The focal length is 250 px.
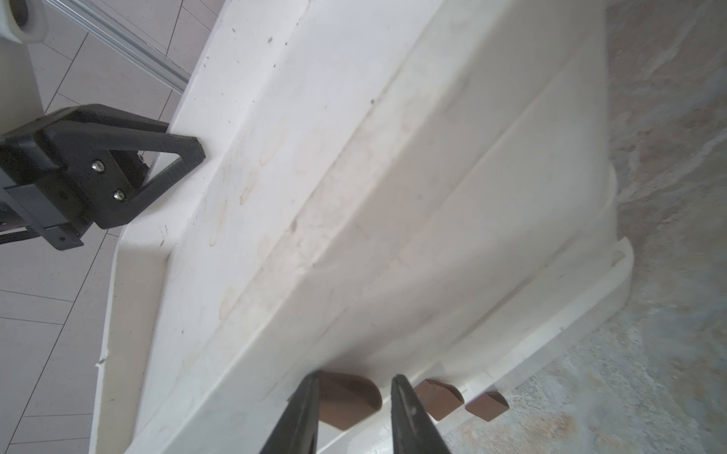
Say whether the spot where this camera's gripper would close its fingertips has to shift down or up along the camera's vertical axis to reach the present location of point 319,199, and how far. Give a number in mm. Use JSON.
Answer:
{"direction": "up", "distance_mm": 59}

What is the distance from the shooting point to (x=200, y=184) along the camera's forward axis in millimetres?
222

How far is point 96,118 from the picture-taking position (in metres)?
0.183

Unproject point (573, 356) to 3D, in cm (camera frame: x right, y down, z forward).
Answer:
(17.8, 8.8, 20.4)

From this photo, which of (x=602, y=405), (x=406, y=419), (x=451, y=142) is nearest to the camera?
(x=451, y=142)

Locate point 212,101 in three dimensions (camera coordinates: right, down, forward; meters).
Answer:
(-0.105, -0.096, 0.189)

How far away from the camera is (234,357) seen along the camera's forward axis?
73 millimetres

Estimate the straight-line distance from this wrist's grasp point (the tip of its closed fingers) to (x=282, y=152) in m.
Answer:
0.101

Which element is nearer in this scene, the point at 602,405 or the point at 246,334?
the point at 246,334

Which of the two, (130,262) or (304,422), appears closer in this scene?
(304,422)

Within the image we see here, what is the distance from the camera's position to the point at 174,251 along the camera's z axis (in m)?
0.240

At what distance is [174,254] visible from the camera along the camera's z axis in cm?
23.7

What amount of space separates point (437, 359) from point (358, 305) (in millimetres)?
78

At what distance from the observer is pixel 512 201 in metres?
0.066

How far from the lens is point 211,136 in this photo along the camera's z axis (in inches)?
7.94

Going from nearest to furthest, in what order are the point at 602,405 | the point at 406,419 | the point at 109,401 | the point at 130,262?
the point at 406,419, the point at 109,401, the point at 602,405, the point at 130,262

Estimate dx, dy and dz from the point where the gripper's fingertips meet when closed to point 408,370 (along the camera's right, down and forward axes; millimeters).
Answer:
(26, 9, 28)

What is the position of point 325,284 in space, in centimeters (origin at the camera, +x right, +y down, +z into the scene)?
(-0.7, 1.1, 6.5)

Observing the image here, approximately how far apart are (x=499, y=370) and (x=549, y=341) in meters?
0.037

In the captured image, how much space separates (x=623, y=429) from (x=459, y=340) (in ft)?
0.539

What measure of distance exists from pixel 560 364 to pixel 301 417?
0.772ft

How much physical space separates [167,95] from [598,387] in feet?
2.460

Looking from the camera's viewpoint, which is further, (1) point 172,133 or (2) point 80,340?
(2) point 80,340

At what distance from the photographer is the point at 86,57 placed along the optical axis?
1.459 ft

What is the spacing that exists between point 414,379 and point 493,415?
0.132 meters

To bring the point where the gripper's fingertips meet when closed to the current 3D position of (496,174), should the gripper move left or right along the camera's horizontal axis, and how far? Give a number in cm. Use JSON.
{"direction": "right", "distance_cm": 3.2}

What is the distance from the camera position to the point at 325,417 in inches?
4.10
